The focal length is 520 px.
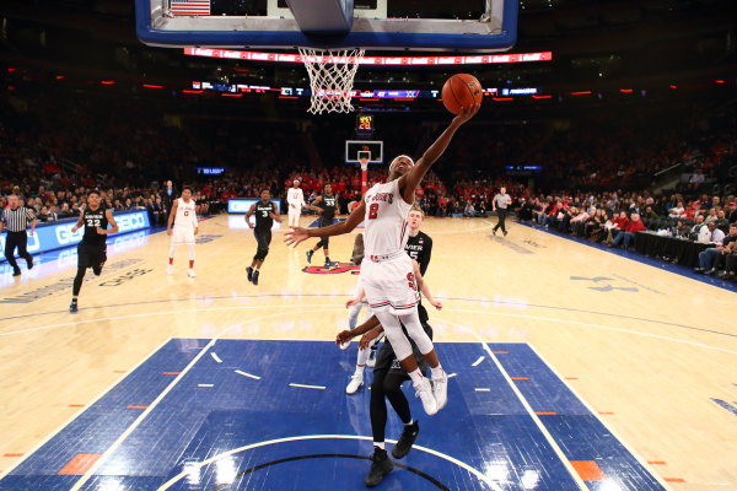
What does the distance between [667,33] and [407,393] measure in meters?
28.5

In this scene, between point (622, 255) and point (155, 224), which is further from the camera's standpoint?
point (155, 224)

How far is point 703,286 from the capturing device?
11.4 meters

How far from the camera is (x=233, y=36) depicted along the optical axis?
18.2ft

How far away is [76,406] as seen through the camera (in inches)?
198

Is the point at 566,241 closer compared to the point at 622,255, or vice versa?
the point at 622,255

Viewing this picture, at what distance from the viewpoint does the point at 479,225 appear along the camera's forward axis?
2458 centimetres

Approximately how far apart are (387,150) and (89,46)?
19.5 meters

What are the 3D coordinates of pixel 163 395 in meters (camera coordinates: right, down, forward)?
(-2.07, 1.52, 5.27)

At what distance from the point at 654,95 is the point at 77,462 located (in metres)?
35.4

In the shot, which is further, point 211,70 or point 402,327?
point 211,70

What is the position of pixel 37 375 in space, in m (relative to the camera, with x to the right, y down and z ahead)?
(-3.69, 1.44, 5.81)

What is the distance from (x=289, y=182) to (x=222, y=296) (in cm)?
2310

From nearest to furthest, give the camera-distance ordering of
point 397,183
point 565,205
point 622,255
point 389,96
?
point 397,183 → point 622,255 → point 565,205 → point 389,96

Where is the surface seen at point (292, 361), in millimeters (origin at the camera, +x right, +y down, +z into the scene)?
(-917, 1409, 6332)

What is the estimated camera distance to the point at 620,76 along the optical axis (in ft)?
101

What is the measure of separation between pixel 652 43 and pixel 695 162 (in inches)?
299

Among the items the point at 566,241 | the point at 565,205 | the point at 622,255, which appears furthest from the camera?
the point at 565,205

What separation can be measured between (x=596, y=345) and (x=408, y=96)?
94.6 ft

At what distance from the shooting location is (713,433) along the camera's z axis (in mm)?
4707

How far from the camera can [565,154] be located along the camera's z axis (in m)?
34.7

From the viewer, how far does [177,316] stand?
8.31 m

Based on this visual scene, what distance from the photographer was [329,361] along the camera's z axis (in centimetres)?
636
